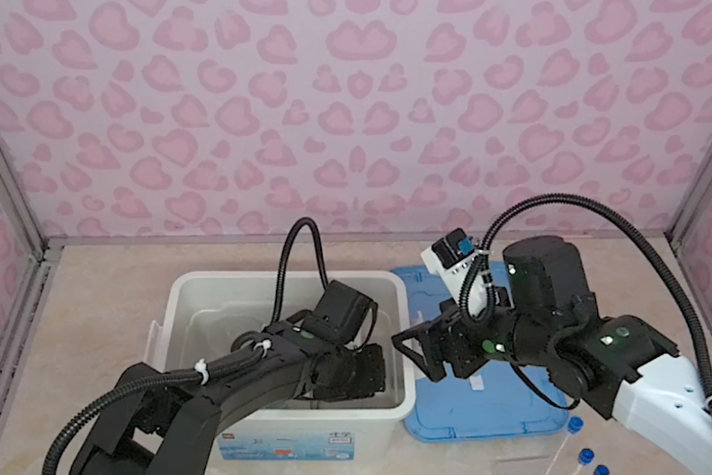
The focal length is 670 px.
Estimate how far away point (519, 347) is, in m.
0.658
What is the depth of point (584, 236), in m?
1.261
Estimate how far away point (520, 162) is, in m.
1.152
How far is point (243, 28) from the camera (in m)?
0.968
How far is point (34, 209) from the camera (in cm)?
120.8
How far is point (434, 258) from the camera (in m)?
0.706
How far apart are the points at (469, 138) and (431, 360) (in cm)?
52.7
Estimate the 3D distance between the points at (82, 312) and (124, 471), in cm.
64.8
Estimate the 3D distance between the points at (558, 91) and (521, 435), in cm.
52.9
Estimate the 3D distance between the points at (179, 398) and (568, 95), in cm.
80.2
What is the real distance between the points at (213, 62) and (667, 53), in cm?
67.4
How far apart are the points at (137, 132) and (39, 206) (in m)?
0.254
